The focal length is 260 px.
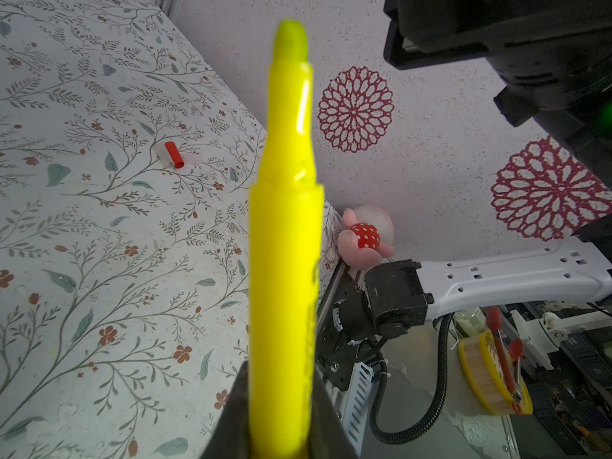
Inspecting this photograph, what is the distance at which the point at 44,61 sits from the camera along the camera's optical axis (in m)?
0.317

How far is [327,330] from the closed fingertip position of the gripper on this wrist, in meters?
0.336

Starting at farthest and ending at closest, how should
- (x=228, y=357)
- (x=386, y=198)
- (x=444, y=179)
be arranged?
(x=386, y=198) → (x=444, y=179) → (x=228, y=357)

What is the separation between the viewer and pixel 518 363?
696mm

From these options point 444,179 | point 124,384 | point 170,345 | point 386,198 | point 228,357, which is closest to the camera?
point 124,384

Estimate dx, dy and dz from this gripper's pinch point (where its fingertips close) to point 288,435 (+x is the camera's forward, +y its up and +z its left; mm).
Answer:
(-35, 6, -6)

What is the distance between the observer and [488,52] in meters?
0.110

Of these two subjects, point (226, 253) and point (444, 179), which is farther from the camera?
point (444, 179)

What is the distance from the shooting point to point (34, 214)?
23.1 centimetres

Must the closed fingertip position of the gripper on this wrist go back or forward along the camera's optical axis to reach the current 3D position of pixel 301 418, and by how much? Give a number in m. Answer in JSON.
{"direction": "back", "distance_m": 0.034}

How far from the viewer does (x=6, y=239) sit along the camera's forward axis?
208 millimetres

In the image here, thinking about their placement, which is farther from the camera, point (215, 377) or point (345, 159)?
point (345, 159)

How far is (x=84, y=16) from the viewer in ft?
1.345

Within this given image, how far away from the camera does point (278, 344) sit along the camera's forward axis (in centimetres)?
5.4

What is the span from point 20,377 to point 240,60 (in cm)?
68.8

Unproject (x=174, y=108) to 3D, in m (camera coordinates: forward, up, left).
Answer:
(0.447, 0.208, 0.242)

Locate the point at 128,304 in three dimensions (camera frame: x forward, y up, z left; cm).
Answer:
(25.2, -7.3, 18.5)

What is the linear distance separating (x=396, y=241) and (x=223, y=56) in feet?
2.087

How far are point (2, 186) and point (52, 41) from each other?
264 millimetres

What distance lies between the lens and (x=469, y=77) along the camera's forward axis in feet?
1.675

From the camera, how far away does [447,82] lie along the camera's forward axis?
52.5 centimetres

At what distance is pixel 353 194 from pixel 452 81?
0.291 meters

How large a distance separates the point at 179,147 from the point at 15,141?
19.4 cm

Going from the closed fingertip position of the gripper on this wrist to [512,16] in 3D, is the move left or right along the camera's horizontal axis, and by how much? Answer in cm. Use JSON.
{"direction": "right", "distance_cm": 7.5}

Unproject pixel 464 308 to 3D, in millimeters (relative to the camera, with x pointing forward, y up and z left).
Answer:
(361, -97, -205)

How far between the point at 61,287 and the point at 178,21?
0.716 metres

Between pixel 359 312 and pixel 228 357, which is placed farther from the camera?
pixel 359 312
